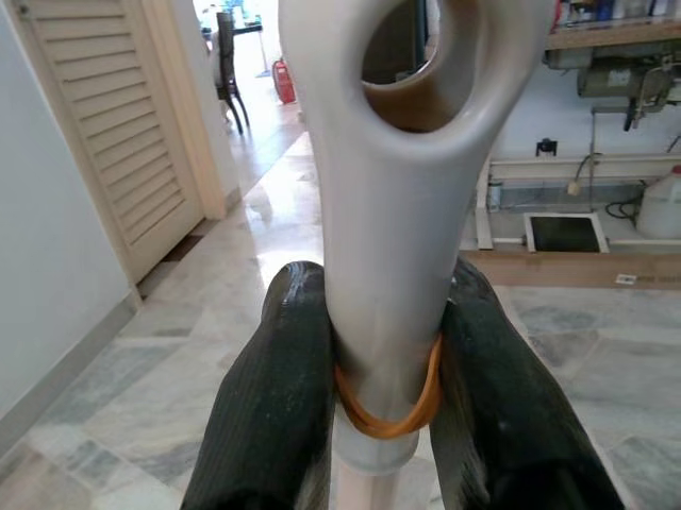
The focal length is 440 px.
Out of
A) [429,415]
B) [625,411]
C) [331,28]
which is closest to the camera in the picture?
[331,28]

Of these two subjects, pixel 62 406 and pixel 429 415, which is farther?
pixel 62 406

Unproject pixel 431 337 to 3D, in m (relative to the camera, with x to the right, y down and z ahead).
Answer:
(0.015, 0.014, 0.074)

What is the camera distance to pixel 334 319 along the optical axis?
7.4 centimetres

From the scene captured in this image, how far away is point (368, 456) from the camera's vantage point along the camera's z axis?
0.096 metres

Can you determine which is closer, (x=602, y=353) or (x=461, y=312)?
(x=461, y=312)

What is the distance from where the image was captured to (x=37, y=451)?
1.047 metres

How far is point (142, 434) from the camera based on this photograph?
105.2 cm

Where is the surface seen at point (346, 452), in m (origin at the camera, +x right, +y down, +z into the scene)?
(0.000, 0.045, 0.097)

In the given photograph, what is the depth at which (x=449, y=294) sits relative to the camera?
80 mm

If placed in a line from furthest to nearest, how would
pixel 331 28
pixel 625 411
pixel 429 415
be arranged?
pixel 625 411
pixel 429 415
pixel 331 28

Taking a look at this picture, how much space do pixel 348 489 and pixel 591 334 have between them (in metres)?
1.261

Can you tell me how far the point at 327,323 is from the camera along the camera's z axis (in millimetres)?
74

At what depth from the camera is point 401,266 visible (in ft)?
0.206

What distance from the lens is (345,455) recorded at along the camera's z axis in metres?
0.098

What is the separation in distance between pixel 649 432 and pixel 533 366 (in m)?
1.115

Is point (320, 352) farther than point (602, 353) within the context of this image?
No

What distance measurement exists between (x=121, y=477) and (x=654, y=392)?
1.218 metres

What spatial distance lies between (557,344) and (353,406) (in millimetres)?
1227

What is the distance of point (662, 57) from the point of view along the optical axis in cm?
125.0

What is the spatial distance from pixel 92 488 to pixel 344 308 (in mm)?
1159

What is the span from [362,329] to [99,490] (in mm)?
1144

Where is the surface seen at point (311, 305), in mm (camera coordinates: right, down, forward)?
(-6, 9, 75)
